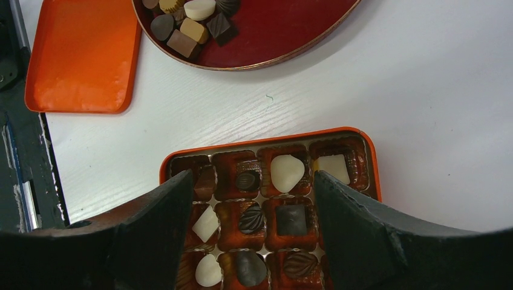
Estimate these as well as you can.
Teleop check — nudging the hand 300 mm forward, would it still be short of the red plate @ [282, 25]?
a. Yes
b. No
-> b
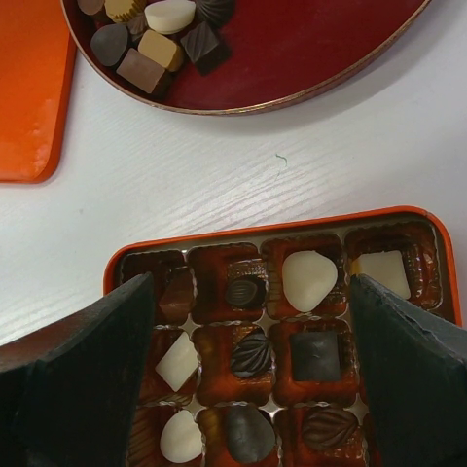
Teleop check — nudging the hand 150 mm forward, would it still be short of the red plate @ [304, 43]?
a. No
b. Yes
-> b
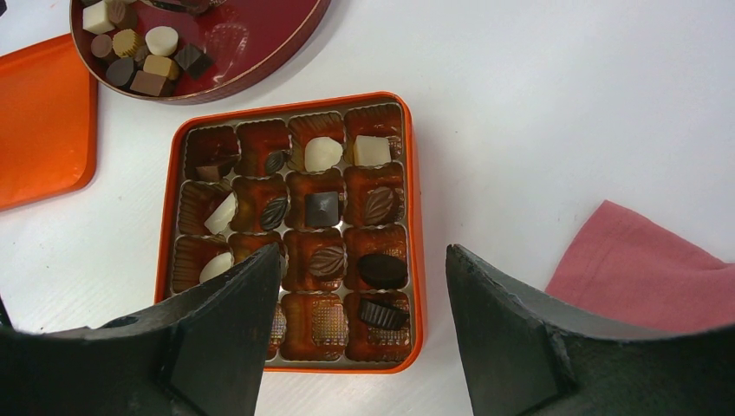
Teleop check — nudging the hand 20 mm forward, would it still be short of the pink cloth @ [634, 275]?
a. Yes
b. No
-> a
